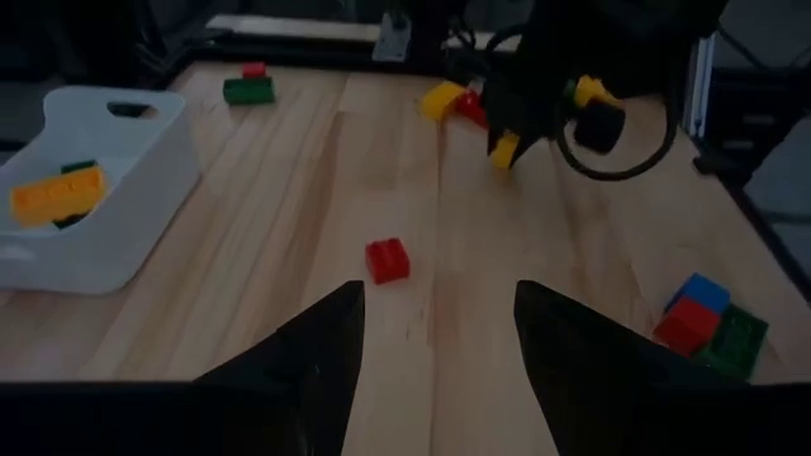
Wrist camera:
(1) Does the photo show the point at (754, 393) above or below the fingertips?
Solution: Below.
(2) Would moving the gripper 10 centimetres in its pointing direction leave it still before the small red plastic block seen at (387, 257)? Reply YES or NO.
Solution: YES.
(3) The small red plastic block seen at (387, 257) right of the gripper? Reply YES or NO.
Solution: NO.
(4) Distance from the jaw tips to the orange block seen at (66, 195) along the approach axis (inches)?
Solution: 9.1
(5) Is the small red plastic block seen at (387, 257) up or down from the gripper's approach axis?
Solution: down
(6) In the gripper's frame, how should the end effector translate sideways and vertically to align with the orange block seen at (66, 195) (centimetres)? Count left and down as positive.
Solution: [+29.6, +3.2]
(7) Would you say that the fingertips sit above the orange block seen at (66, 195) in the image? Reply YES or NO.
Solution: NO.
